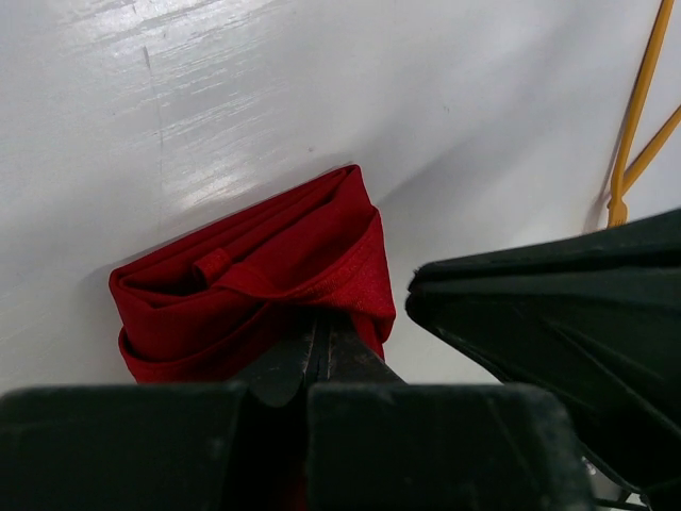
Estimate depth: the point at column 550, row 257. 10.8 cm
Looking at this photo, what's the depth of the point at column 535, row 295? 10.4 cm
What's the camera's distance to the point at column 401, row 193? 16.3 cm
quick q: the point at column 342, row 96 farther from cam than the point at column 71, row 25? yes
closest to cam between the point at column 318, row 130 and the point at column 584, row 265? the point at column 584, row 265
Please compute the straight-line distance between the point at column 342, row 96 and the point at column 535, row 295. 8.3 cm
